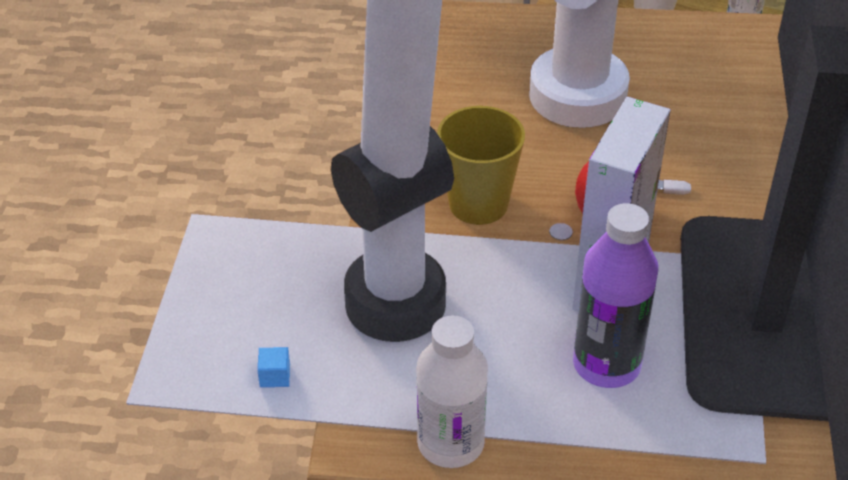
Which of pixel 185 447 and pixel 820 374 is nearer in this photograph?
pixel 820 374

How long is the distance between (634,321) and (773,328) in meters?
0.150

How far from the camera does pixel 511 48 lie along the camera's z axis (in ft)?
4.615

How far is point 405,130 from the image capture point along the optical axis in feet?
3.170

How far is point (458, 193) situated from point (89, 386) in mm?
885

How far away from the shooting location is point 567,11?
1.248m

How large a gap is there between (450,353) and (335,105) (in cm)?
141.4

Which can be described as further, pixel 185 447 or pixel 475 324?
pixel 185 447

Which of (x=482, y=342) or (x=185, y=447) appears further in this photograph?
(x=185, y=447)

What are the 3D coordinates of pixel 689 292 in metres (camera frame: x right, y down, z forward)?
(0.227, 0.045, 1.143)

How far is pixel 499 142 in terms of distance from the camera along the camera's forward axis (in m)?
1.218

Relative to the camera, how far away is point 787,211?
1.014 metres

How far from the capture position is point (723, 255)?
1.174 meters

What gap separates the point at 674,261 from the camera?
46.57 inches

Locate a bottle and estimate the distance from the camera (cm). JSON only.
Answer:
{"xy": [451, 395], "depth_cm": 96.5}

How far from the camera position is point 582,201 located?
1.187 m

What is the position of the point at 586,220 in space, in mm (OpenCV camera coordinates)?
(129, -16, 1064)

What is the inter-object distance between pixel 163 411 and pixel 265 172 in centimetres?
50.2
